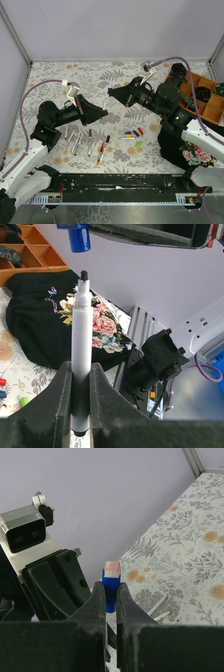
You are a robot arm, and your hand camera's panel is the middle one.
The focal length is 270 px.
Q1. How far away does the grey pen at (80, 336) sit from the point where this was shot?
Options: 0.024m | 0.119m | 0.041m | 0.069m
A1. 0.119m

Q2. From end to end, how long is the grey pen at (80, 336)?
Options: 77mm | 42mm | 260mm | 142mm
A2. 77mm

